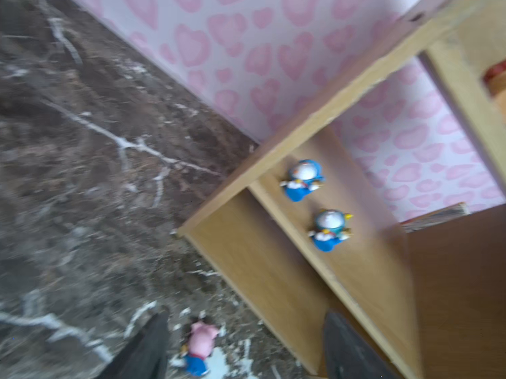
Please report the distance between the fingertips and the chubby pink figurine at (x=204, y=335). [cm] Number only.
21.8
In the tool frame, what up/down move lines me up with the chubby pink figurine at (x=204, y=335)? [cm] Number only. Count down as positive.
17.9
